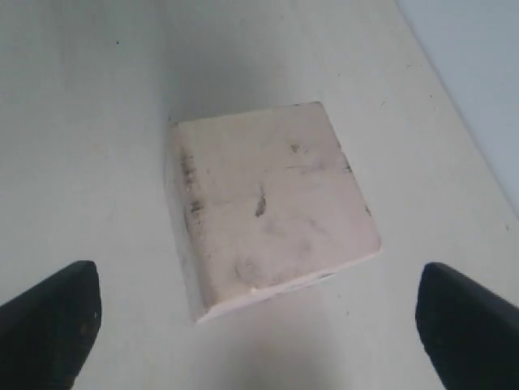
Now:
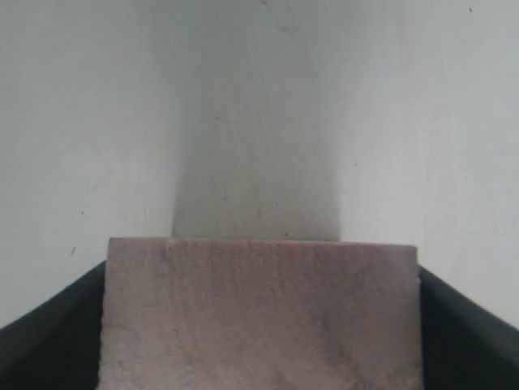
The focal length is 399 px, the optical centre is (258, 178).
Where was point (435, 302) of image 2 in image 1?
on the gripper
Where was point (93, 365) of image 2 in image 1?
on the gripper
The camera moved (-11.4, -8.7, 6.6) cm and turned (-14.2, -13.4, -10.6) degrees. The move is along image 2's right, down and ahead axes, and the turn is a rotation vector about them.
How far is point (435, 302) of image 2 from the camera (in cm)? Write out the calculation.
In image 1: it moves with the camera, so can't triangulate
Depth by eye ~ 9.4 cm
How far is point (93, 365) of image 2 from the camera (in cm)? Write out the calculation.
In image 1: it moves with the camera, so can't triangulate
Depth by eye ~ 9.4 cm
